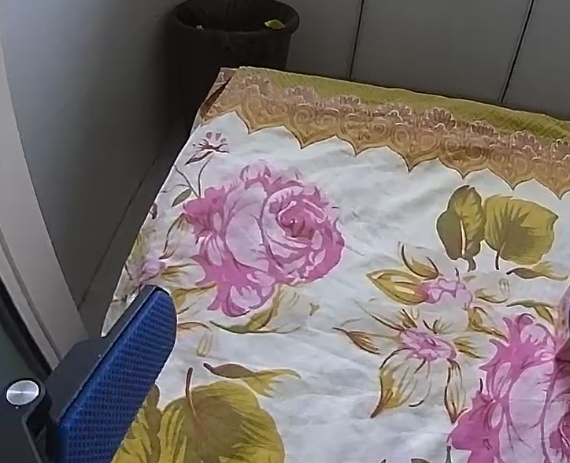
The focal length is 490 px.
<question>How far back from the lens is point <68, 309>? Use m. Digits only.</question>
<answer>0.441</answer>
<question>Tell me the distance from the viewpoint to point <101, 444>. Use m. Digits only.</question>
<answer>0.083</answer>
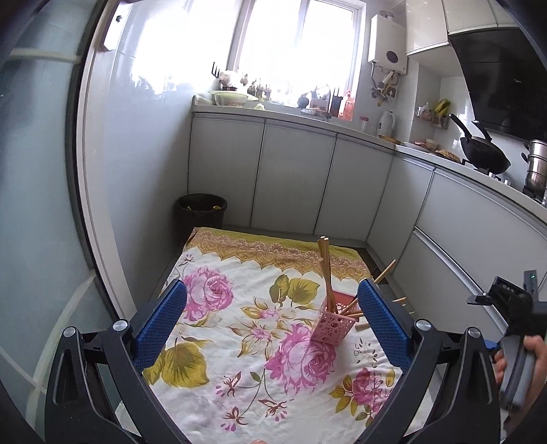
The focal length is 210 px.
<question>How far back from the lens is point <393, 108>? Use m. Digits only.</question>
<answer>1.418</answer>
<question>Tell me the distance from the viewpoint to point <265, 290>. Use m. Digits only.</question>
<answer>0.525</answer>
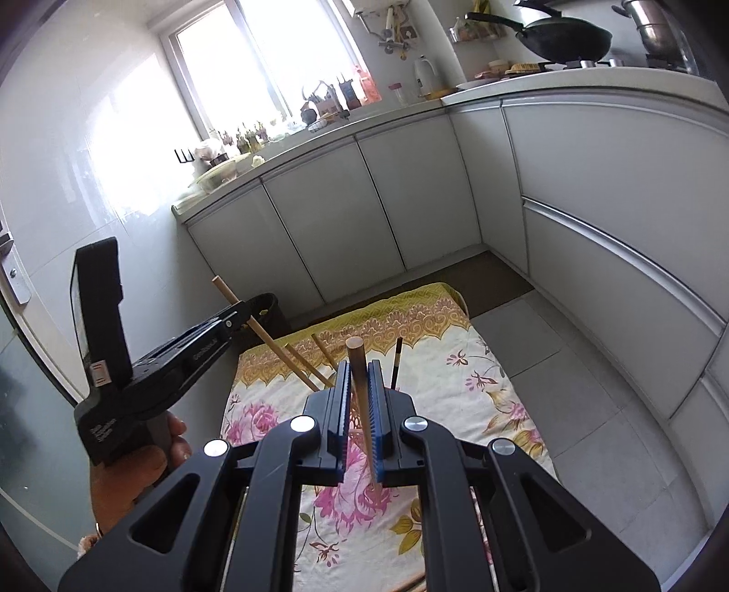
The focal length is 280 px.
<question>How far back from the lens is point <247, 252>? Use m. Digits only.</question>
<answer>1.130</answer>
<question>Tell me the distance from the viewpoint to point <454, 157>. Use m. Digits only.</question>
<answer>1.016</answer>
